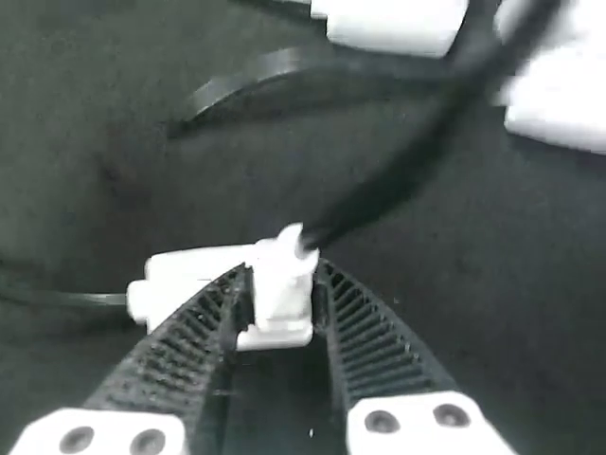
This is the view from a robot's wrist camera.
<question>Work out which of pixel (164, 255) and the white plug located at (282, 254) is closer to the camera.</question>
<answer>The white plug located at (282, 254).</answer>
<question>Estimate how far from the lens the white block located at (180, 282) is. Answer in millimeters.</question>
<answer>Roughly 136 mm.</answer>
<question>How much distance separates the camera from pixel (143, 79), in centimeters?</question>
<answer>Roughly 16.9 cm.</answer>
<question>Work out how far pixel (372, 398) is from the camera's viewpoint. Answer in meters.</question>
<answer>Roughly 0.081 m.</answer>
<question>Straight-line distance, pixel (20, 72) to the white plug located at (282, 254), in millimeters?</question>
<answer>Roughly 136 mm.</answer>
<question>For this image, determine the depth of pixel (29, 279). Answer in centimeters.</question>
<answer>Roughly 15.2 cm.</answer>
